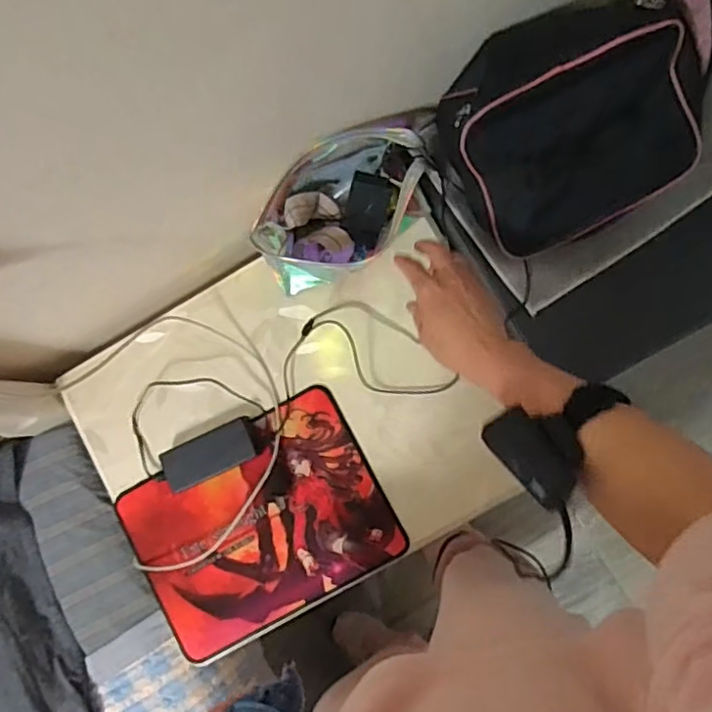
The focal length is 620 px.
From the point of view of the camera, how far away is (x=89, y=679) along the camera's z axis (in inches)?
31.97

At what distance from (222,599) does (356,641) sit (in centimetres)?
57.4

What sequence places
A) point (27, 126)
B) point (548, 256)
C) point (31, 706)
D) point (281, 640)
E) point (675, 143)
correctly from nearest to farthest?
1. point (27, 126)
2. point (675, 143)
3. point (548, 256)
4. point (31, 706)
5. point (281, 640)

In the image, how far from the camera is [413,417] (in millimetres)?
765

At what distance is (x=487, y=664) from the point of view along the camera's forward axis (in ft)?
1.457

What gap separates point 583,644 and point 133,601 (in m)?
0.612

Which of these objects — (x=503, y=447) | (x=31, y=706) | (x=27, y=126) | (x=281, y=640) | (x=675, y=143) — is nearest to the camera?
(x=503, y=447)

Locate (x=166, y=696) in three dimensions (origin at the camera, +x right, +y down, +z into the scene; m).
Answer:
(-0.249, 0.448, 0.813)

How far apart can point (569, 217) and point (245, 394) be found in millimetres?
435

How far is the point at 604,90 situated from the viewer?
1.904ft

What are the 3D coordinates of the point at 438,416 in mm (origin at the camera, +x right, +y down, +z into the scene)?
(102, 74, 762)

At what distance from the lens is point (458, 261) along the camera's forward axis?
56.6cm

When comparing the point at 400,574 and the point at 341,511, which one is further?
the point at 400,574

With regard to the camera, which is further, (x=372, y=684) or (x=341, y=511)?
(x=341, y=511)

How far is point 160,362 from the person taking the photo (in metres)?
0.810

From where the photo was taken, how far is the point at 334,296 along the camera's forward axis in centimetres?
79.4

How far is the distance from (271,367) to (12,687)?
19.79 inches

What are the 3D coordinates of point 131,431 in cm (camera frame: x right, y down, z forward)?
(-29.3, 9.9, 80.7)

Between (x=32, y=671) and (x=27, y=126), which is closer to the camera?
(x=27, y=126)

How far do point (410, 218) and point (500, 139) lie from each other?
0.600 ft

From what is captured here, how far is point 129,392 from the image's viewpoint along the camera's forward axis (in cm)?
81.1

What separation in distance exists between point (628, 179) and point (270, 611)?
645 mm

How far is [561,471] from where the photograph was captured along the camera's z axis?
41.0cm
